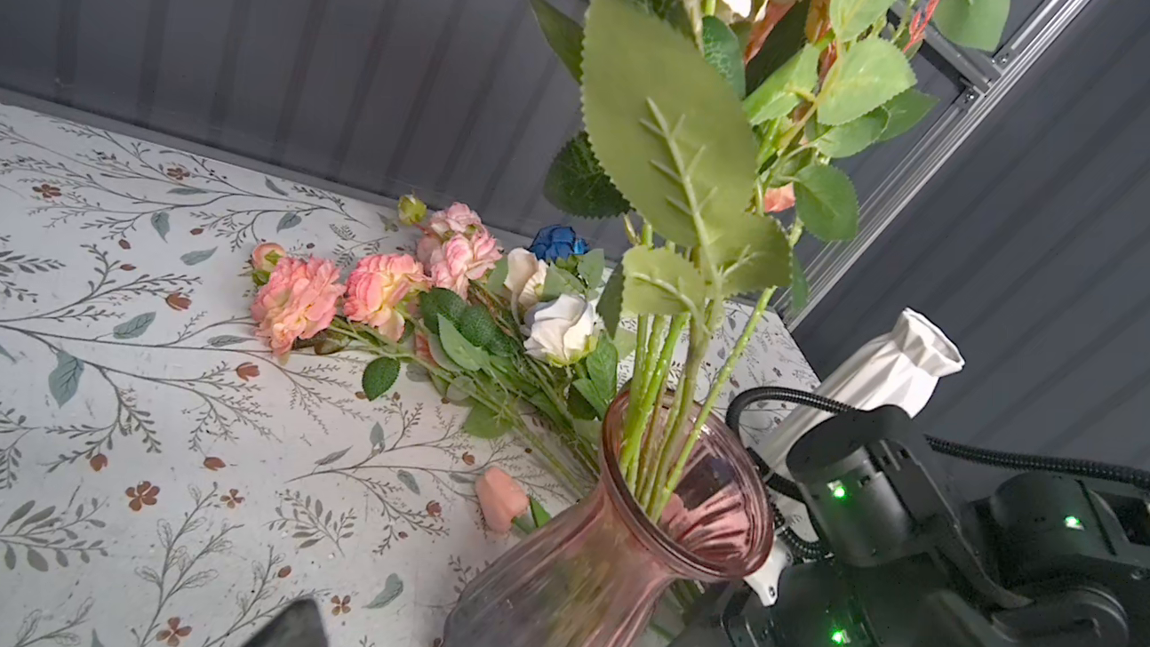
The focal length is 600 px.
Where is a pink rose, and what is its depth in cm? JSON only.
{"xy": [302, 293], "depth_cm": 43.6}
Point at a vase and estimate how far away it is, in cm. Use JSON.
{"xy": [551, 615], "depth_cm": 30.5}
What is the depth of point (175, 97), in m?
0.564
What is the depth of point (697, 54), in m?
0.134
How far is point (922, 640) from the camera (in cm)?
9.3
